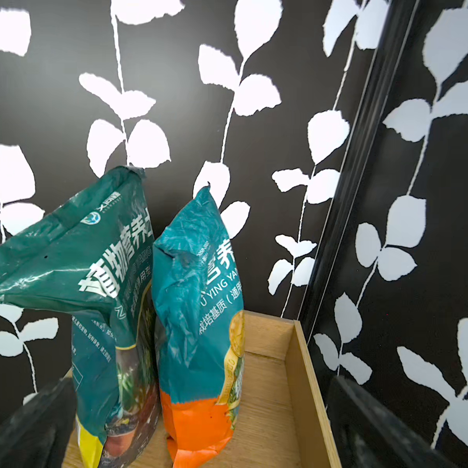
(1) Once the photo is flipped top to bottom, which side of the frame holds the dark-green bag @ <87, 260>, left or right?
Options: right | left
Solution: left
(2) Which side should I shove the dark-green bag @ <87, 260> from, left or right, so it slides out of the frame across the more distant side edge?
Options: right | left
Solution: left
